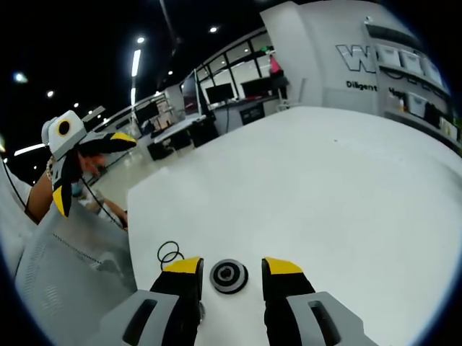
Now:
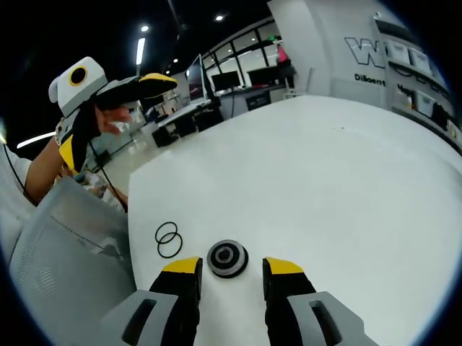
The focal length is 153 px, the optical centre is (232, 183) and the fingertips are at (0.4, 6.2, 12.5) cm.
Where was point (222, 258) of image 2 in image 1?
[224, 276]
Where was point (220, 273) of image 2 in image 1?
[222, 290]
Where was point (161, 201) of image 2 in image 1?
[160, 217]
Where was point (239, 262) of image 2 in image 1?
[240, 279]
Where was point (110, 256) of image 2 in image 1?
[111, 273]
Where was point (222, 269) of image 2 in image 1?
[224, 286]
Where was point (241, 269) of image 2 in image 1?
[242, 286]
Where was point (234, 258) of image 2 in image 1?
[235, 276]
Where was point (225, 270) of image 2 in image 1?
[227, 287]
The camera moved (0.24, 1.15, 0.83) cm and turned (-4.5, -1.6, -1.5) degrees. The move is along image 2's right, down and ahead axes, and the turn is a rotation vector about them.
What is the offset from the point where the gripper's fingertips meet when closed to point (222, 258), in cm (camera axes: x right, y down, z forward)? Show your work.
Match in image 1: (224, 276)
Lens distortion: too large to triangulate
Estimated depth ≈ 14.2 cm
Right of the camera ≈ -1.0 cm
Down from the camera ≈ 7.6 cm
From the fingertips = (right, down, depth) - fingertips = (-1.0, 7.6, 14.2) - (0.4, 6.2, 12.5) = (-1.4, 1.4, 1.7) cm
Is that point where the fingertips would close? no
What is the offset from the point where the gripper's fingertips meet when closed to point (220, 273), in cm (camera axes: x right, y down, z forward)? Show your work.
Match in image 1: (222, 290)
Lens distortion: too large to triangulate
Estimated depth ≈ 13.2 cm
Right of the camera ≈ -1.2 cm
Down from the camera ≈ 8.9 cm
From the fingertips = (right, down, depth) - fingertips = (-1.2, 8.9, 13.2) - (0.4, 6.2, 12.5) = (-1.6, 2.7, 0.7) cm
Is that point where the fingertips would close? no
